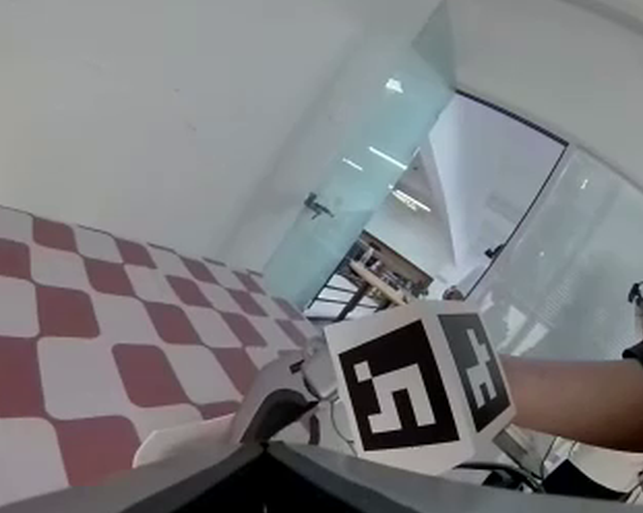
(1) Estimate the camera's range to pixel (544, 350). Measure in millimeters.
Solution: approximately 1835 millimeters
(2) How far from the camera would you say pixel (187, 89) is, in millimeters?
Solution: approximately 955 millimeters
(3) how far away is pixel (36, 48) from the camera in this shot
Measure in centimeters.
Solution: approximately 53.4 centimeters
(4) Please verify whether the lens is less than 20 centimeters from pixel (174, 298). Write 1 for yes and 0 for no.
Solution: 0
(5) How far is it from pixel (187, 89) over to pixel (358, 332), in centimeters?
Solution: approximately 111.8 centimeters
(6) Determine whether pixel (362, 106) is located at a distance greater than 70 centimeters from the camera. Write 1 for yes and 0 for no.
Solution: 1
